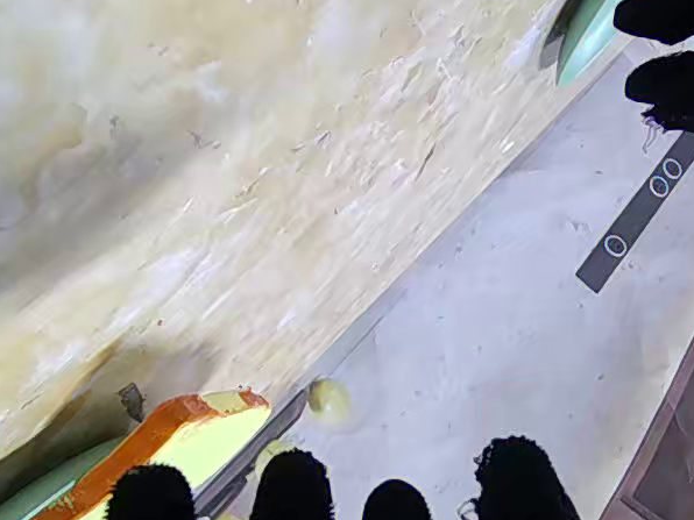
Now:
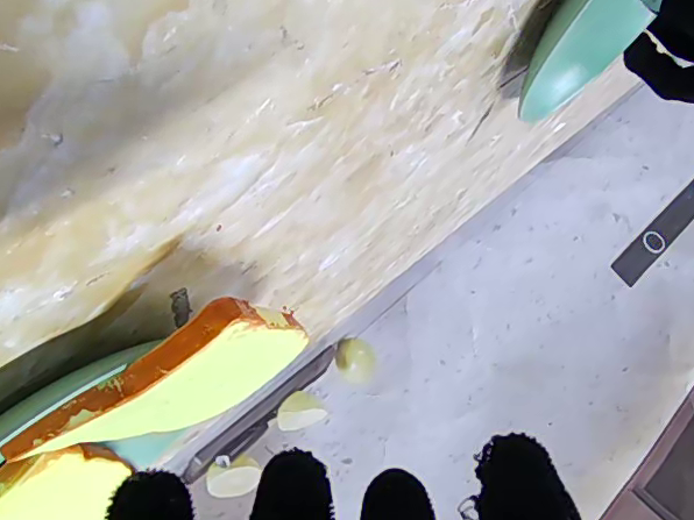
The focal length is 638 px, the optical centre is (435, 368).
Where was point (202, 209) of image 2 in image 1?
[137, 311]
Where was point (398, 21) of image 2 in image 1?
[320, 97]
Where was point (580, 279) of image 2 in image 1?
[546, 291]
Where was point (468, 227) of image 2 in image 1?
[429, 252]
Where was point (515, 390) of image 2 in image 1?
[494, 410]
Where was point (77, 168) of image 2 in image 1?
out of view
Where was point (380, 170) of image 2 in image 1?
[325, 229]
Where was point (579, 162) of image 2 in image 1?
[533, 173]
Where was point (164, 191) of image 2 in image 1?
[91, 307]
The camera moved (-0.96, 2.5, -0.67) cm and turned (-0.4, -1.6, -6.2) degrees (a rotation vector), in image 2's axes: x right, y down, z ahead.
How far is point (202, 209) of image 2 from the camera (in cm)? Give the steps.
In image 1: (137, 311)
Lens distortion: small
Corrected for the turn = (137, 311) rotated by (0.4, 1.6, 6.2) degrees = (166, 277)
Shift in y = 277 - 209 = 68 px
Pixels from centre = 277 - 368 = -91 px
Depth = (focal length * move down - pixels from centre * move ahead) / shift = (638 * 2.5 - (-91) * (-0.67)) / 68 = (1595 - 60.97) / 68 = 1534.03 / 68 = 22.6 cm
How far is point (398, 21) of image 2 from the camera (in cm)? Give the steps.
In image 1: (320, 97)
Lens distortion: small
Corrected for the turn = (320, 97) rotated by (0.4, 1.6, 6.2) degrees = (368, 83)
Shift in y = 83 - 21 = 62 px
Pixels from centre = 83 - 368 = -285 px
Depth = (focal length * move down - pixels from centre * move ahead) / shift = (638 * 2.5 - (-285) * (-0.67)) / 62 = (1595 - 190.95) / 62 = 1404.05 / 62 = 22.6 cm
